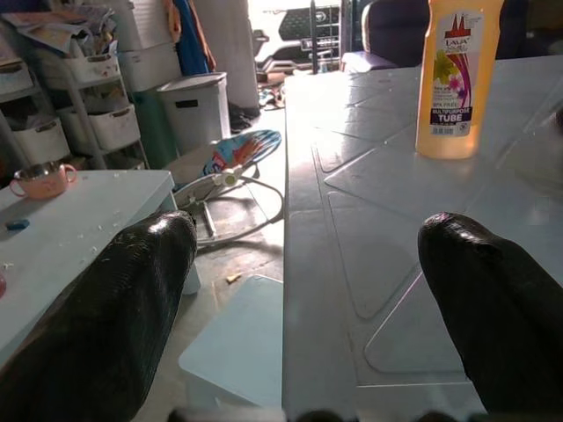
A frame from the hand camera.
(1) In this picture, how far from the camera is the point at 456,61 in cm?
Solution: 28.2
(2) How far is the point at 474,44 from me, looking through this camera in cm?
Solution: 27.3
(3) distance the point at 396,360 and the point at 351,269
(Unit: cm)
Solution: 6.1
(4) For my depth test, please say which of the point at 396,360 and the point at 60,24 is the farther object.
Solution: point at 60,24
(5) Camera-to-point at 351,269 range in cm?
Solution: 19.9
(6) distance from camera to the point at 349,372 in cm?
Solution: 14.3
